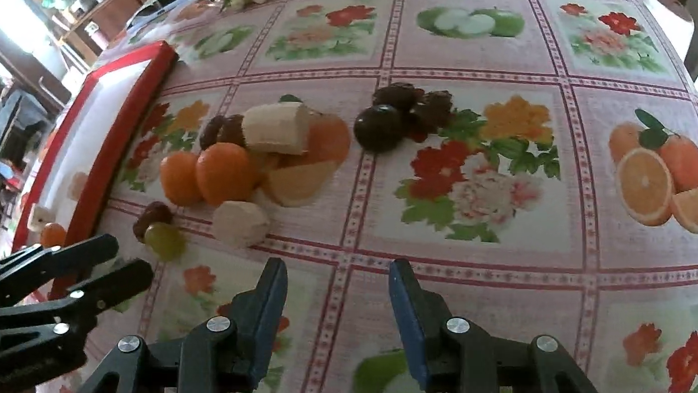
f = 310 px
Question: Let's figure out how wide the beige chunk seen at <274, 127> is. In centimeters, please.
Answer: 2.8

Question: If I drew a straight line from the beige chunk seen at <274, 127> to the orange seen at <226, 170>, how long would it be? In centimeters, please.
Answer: 3.6

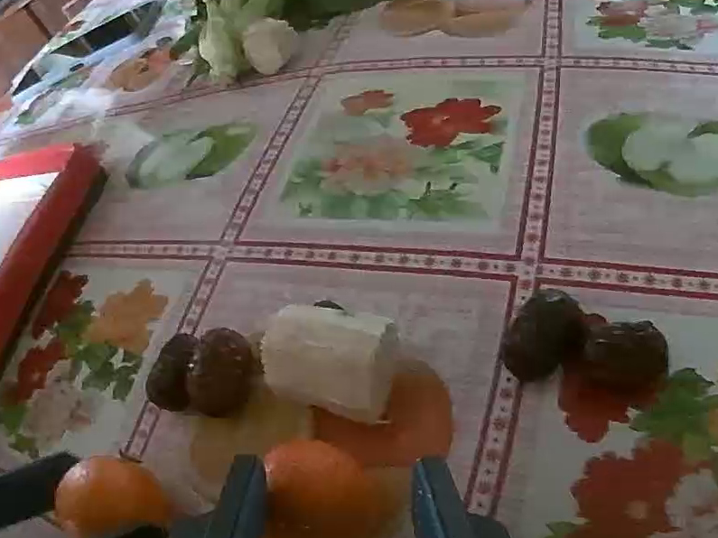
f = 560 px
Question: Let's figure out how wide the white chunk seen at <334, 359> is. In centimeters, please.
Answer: 2.7

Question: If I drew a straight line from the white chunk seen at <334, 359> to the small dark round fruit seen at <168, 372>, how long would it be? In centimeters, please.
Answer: 6.6

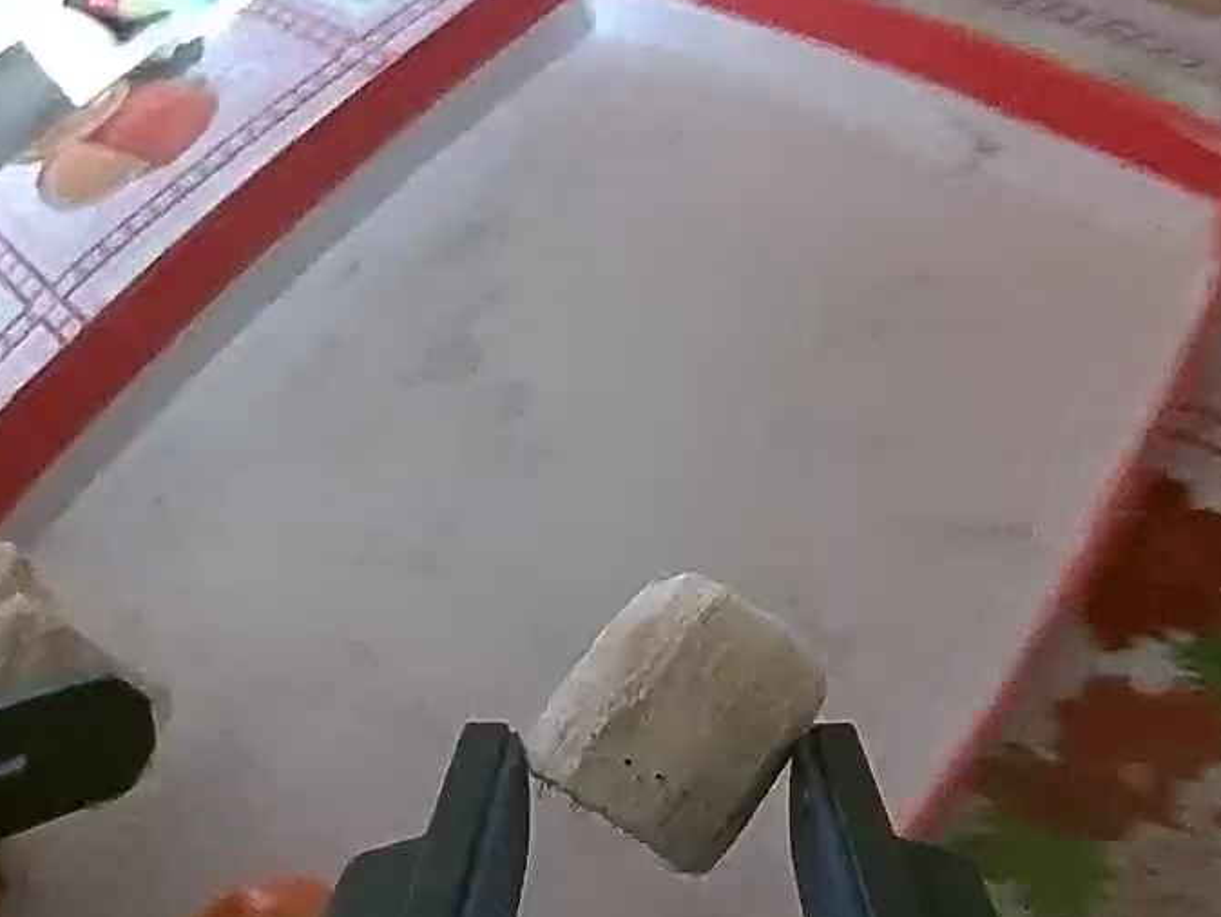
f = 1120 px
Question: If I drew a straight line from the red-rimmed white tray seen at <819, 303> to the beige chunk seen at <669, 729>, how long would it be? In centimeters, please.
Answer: 13.9

